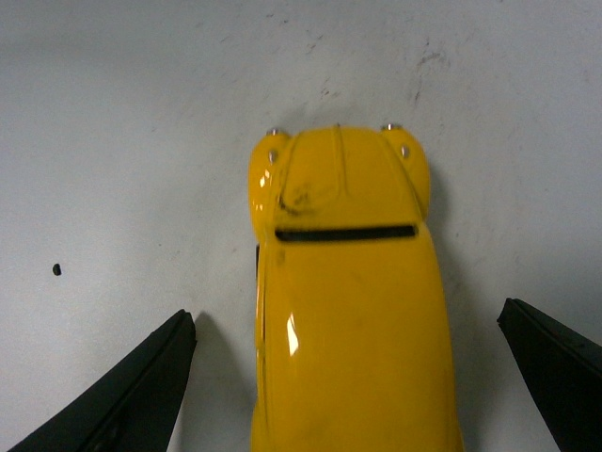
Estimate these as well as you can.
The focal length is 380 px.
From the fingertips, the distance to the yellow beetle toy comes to 24mm.
